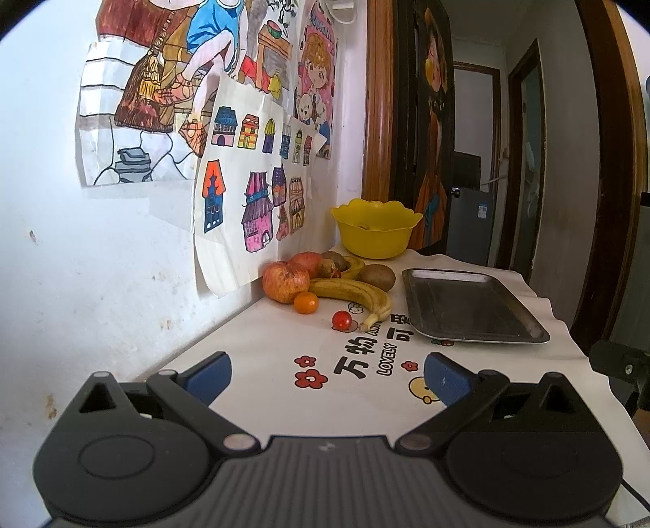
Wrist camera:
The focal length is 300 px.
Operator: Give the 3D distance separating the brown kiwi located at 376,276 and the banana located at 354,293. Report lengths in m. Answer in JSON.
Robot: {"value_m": 0.057}
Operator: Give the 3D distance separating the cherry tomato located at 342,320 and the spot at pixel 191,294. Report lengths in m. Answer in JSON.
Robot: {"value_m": 0.179}
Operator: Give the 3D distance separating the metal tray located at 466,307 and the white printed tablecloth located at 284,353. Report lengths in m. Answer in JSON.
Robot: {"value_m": 0.306}
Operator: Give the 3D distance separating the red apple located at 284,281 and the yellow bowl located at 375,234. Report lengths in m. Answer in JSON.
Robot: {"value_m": 0.305}
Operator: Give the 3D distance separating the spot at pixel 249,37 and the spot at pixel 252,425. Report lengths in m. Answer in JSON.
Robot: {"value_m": 0.442}
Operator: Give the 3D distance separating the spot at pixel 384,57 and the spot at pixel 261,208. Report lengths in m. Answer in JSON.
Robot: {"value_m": 0.635}
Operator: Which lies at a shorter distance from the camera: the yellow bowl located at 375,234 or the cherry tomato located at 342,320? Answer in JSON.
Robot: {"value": "cherry tomato"}
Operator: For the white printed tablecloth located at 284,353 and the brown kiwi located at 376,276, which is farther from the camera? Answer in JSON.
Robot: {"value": "brown kiwi"}
